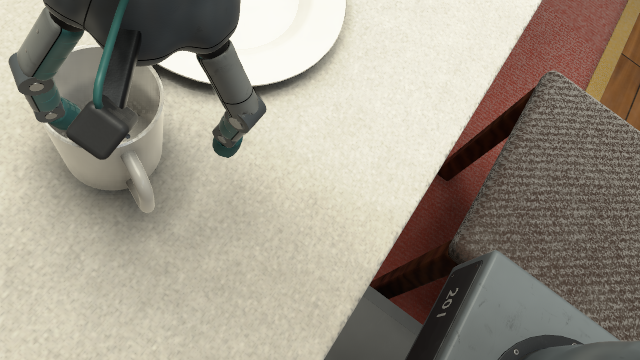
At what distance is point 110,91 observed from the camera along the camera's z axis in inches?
8.11

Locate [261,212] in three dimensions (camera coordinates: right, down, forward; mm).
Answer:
(-54, 30, 471)

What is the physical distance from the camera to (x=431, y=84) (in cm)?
57.8

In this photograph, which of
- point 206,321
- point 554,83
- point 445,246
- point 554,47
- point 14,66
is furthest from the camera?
point 554,47

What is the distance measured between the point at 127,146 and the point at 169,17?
16.9 cm

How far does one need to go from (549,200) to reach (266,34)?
61.7 cm

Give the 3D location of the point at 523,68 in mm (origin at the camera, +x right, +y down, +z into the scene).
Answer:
(667, -366, 1678)

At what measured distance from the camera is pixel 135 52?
0.22 metres

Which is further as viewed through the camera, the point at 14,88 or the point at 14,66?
the point at 14,88

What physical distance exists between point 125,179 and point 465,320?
306 mm

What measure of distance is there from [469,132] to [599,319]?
30.64 inches

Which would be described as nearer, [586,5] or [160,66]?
[160,66]

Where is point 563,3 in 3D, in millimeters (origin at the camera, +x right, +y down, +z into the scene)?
(879, -637, 1848)

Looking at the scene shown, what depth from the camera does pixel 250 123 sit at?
11.42 inches

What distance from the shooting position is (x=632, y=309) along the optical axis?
864mm

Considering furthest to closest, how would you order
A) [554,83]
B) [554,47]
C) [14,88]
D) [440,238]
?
1. [554,47]
2. [440,238]
3. [554,83]
4. [14,88]

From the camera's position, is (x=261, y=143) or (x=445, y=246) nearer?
(x=261, y=143)

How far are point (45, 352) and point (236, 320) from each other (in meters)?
0.14

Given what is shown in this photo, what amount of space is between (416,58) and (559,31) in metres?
1.46

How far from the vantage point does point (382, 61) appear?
22.51 inches

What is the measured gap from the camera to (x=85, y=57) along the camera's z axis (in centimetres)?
39.1

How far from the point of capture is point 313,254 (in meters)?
0.47

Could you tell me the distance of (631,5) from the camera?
1.93 meters
